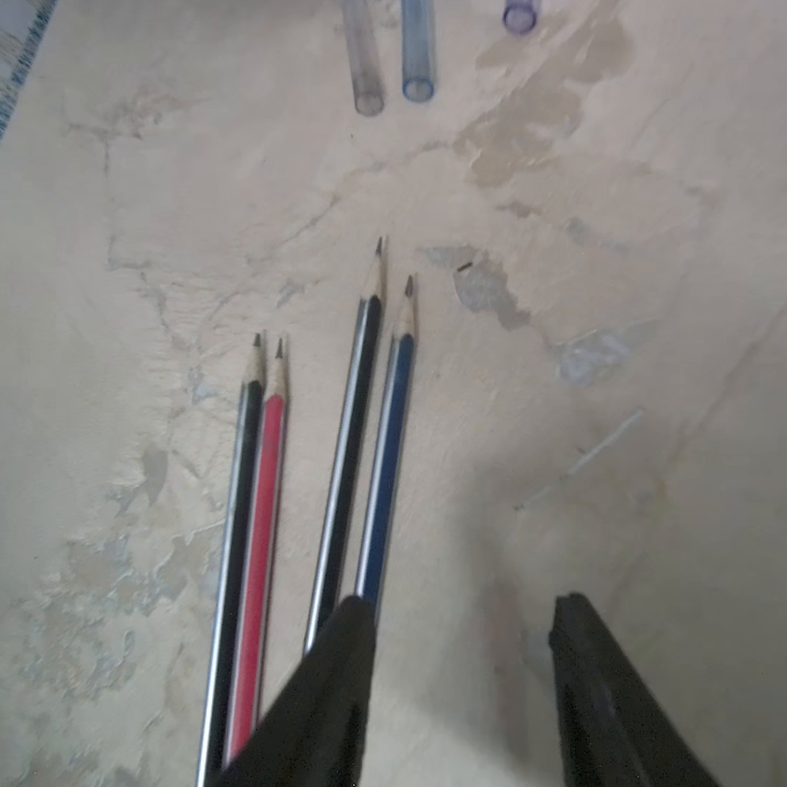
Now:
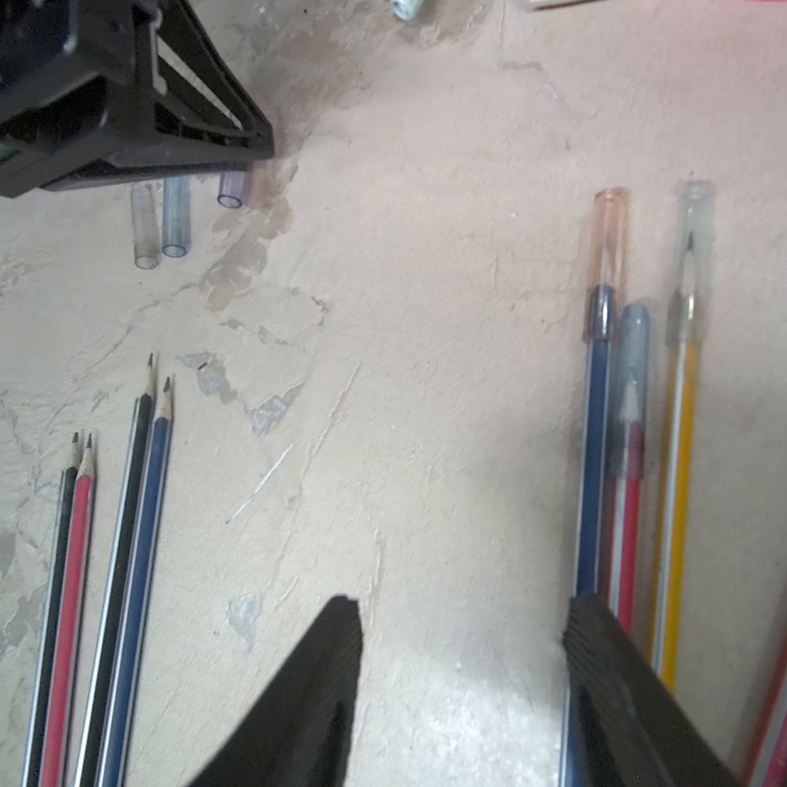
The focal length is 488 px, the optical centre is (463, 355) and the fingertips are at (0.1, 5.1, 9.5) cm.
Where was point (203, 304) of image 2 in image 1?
[463, 174]
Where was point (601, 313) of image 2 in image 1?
out of view
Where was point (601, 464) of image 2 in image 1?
out of view
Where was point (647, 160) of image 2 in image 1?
out of view
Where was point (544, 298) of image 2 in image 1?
out of view
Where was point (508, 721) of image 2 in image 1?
out of view
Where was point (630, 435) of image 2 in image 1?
out of view
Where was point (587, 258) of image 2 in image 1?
out of view
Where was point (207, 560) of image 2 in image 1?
[480, 557]
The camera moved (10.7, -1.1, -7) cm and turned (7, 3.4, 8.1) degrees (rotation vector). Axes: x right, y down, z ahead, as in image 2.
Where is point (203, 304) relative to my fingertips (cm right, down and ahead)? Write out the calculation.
In image 1: (463, 174)
Lens distortion: small
With the camera's turn undone = (463, 174) rotated by (-7, -3.4, -8.1) degrees = (414, 242)
Disparity in x = 414 − 203 = 211 px
Pixels from centre = 414 − 463 = -49 px
Depth = (focal length × move right − pixels from centre × move ahead) / disparity = (488 × 10.7 − (-49) × (-7)) / 211 = (5221.6 − 343) / 211 = 4878.6 / 211 = 23.1 cm
Right of the camera = (x − centre x) × depth / focal length = (203 − 463) × 23.1 / 488 = -12.3 cm
Down from the camera = (y − centre y) × depth / focal length = (304 − 355) × 23.1 / 488 = -2.4 cm
From the fingertips = (right, down, depth) − fingertips = (-12.3, -2.4, 23.1) − (0.1, 5.1, 9.5) = (-12.4, -7.5, 13.6) cm
If I closed now, would that point be between the fingertips? no
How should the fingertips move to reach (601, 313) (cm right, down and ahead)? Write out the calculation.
In image 1: out of view, so can't triangulate
Estimated depth ≈ 15.1 cm
Right of the camera = (x − centre x) × depth / focal length = (601 − 463) × 15.1 / 488 = 4.3 cm
Down from the camera = (y − centre y) × depth / focal length = (313 − 355) × 15.1 / 488 = -1.3 cm
From the fingertips = (right, down, depth) − fingertips = (4.3, -1.3, 15.1) − (0.1, 5.1, 9.5) = (4.2, -6.4, 5.6) cm
If I closed now, would that point be between the fingertips? no
